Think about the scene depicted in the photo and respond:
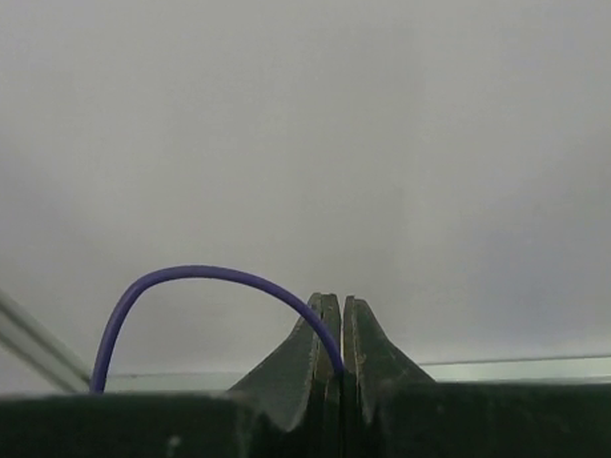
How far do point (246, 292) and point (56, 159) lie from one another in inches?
7.78

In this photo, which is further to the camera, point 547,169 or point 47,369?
point 47,369

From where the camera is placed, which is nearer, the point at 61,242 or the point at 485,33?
the point at 485,33

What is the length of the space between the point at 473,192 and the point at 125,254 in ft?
0.98

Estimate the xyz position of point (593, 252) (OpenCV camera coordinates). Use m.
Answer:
(0.239, 0.019, 0.415)

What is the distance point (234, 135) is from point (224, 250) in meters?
0.13

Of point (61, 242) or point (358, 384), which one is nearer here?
point (358, 384)

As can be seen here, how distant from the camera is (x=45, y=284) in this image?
0.51m

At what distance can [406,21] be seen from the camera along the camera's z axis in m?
0.29

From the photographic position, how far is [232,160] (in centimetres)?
37.4

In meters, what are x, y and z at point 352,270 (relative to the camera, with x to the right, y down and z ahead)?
(0.042, 0.037, 0.460)

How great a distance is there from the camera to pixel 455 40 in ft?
0.95

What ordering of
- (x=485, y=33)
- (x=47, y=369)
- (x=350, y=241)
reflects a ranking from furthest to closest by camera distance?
(x=47, y=369) → (x=350, y=241) → (x=485, y=33)

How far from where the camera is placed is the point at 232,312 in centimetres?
52.8

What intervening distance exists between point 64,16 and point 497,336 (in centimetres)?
46.1

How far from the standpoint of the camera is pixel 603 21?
0.896 feet

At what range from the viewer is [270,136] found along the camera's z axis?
13.99 inches

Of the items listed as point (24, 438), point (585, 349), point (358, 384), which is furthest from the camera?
point (585, 349)

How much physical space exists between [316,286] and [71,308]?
10.05 inches

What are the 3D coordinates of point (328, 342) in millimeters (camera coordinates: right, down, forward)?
(5, 23, 103)

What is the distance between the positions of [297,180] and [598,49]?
0.21 m

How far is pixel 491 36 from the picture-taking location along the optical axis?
0.939 ft

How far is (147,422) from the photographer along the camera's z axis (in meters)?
0.03
